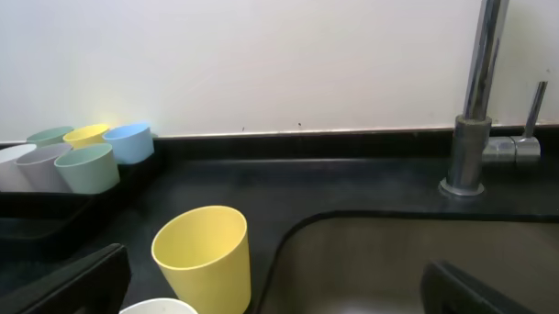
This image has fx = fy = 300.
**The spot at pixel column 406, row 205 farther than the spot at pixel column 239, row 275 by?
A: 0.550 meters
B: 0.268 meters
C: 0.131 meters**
C: 0.131 meters

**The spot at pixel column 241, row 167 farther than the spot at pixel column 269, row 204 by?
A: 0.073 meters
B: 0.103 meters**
B: 0.103 meters

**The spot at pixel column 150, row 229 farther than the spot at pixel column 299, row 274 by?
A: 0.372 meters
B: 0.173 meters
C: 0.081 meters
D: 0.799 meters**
C: 0.081 meters

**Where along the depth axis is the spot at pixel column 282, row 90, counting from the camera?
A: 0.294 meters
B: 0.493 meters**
B: 0.493 meters

